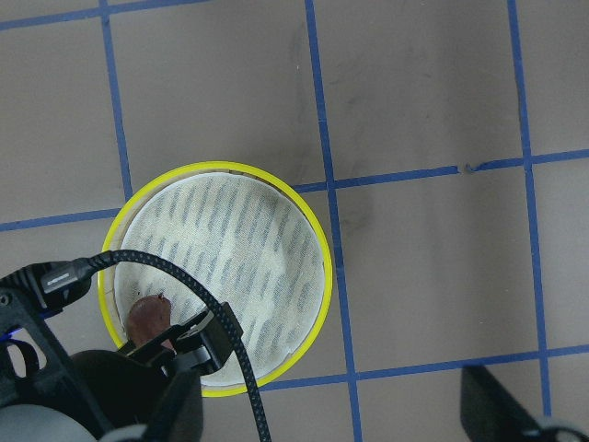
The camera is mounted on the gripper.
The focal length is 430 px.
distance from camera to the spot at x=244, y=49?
508 mm
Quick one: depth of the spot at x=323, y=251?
388 mm
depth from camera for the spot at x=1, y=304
212 mm
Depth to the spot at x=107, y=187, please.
518 mm
